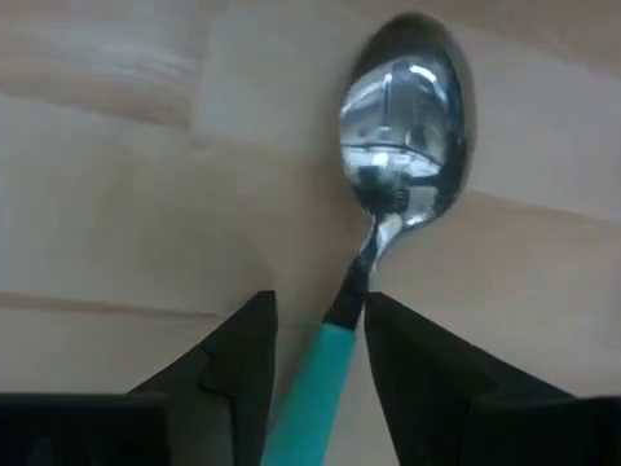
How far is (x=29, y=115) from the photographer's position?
0.079 m

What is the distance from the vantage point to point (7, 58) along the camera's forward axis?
77mm

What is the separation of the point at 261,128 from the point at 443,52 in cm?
4.4

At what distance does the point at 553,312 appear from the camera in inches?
4.97

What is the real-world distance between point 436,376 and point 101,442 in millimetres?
51

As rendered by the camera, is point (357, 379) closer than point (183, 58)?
No

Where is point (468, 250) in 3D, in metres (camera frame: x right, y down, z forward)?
(0.042, 0.005, 0.115)

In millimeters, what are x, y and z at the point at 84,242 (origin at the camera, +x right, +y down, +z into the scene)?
(-47, 2, 85)

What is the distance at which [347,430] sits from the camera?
11.0cm

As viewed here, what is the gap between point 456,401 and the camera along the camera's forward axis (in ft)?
0.208

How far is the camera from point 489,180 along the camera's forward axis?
0.114 metres

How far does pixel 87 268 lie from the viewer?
8.6cm

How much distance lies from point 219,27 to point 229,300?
2.35 inches

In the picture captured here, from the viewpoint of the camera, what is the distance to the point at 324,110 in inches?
3.85

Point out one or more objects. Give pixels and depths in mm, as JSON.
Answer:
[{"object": "teal handle", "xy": [309, 387], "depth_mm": 98}, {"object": "teal-handled spoon", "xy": [405, 117], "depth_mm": 93}]

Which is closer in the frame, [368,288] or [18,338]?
[18,338]

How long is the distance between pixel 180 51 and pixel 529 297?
0.111m
